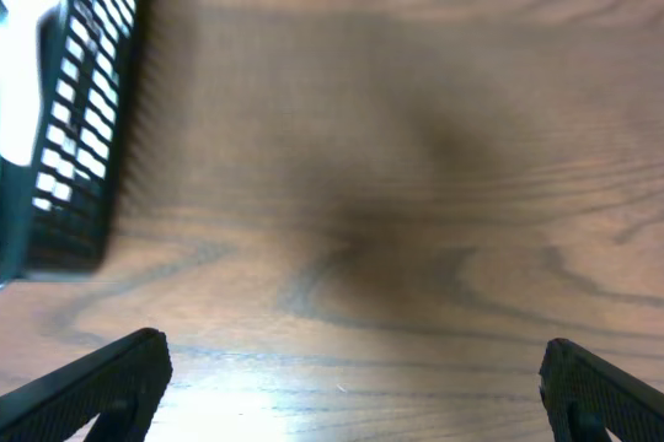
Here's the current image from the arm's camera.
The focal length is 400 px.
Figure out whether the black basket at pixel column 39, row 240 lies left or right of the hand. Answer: left
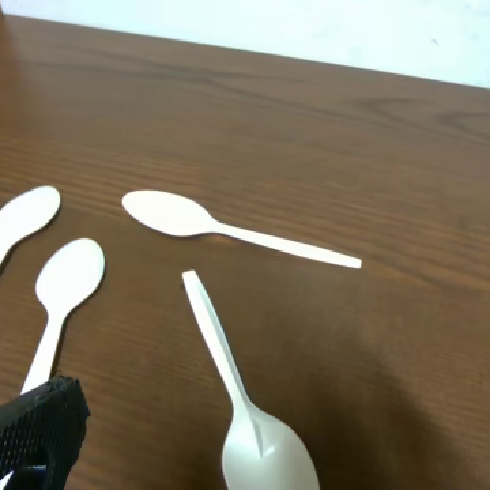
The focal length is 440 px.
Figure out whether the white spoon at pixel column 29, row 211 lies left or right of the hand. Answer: left
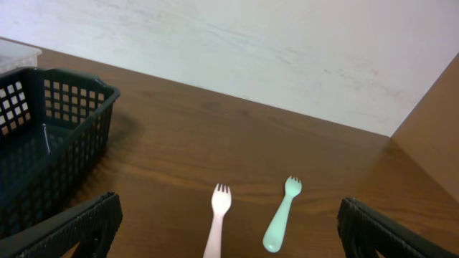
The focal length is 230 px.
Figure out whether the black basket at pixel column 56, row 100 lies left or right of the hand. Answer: left
